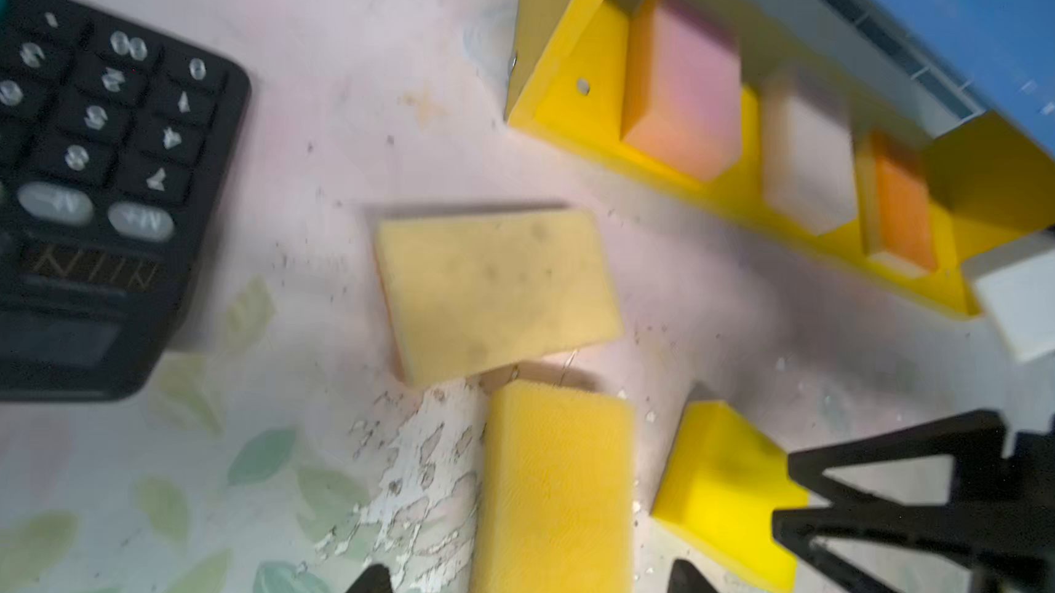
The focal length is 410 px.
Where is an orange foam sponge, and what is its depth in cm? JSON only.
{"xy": [892, 180], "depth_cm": 35.5}
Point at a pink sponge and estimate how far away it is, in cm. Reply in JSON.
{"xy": [683, 93], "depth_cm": 24.4}
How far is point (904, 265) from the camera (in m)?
0.35
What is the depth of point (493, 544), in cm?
16.9
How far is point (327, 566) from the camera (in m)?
0.17
